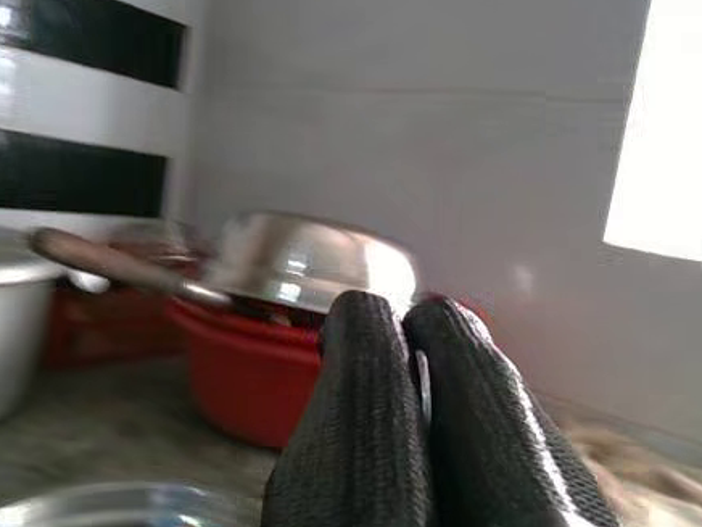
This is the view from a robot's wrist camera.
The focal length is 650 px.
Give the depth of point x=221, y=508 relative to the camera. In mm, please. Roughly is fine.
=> Roughly 303 mm.
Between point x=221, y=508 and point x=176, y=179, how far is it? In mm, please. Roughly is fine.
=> approx 707 mm
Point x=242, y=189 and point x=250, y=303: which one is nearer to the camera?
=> Should be point x=250, y=303.
